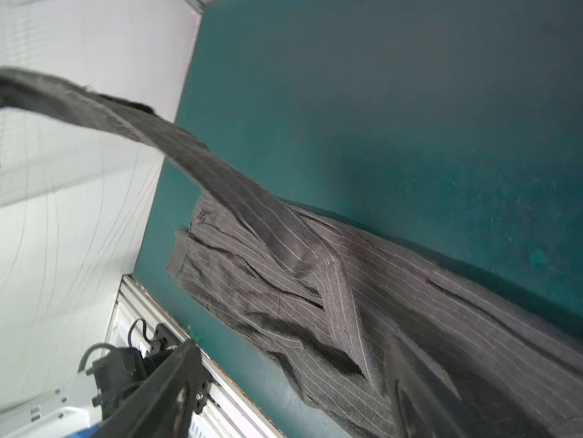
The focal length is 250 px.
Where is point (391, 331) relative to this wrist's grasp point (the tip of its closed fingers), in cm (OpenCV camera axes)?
(12.5, 8.1, 21.1)

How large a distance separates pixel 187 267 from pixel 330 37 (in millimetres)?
493

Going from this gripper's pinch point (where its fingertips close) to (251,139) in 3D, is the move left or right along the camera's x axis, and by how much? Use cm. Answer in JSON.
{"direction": "left", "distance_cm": 7.6}

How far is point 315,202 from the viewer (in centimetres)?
39.0

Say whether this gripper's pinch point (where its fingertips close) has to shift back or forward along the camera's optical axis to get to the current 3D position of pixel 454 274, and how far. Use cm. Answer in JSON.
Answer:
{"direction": "forward", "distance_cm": 18.4}

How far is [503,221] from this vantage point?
26.6 cm

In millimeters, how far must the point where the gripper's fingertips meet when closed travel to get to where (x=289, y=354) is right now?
297

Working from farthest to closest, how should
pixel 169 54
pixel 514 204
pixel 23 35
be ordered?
pixel 169 54 → pixel 23 35 → pixel 514 204

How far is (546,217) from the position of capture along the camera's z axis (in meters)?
0.249

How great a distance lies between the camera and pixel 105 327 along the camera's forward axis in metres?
0.707

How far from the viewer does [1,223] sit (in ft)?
1.567

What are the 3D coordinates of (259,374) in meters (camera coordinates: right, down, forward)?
(-0.053, 0.240, 0.411)

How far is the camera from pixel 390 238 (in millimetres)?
325

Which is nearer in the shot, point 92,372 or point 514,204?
point 514,204

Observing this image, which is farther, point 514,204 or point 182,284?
point 182,284

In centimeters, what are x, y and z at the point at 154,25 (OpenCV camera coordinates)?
(-32.9, -43.2, 56.6)

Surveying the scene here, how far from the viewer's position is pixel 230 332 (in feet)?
1.490

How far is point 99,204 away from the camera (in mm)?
594

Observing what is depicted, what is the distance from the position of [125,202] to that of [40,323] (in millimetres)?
328

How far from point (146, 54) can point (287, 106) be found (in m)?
0.408

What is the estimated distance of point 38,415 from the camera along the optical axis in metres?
0.331

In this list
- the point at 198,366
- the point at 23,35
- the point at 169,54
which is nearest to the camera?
the point at 198,366

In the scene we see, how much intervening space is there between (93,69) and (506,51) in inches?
28.44

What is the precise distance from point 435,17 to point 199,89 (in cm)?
50.9

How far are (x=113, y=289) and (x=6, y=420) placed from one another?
1.298ft

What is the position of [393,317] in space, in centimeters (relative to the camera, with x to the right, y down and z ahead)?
(12.6, 11.4, 31.0)

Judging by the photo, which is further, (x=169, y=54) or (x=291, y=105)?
(x=169, y=54)
